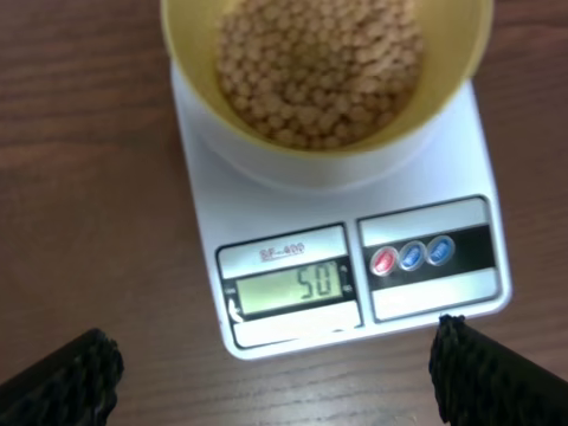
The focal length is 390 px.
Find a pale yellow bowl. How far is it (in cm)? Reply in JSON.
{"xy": [453, 19], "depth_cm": 15.3}
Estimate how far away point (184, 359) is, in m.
0.215
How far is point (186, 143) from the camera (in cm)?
20.0
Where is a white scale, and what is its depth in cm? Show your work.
Position in the image: (343, 266)
Edges: (198, 218), (489, 163)
Span in pixels = sqrt((489 - 198)^2 + (218 - 163)^2) = 296 px
Real span ≈ 15.1 cm
Depth = focal length * real span / span in pixels = 390 * 15.1 / 296 = 19.9 cm
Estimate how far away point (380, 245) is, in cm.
19.7
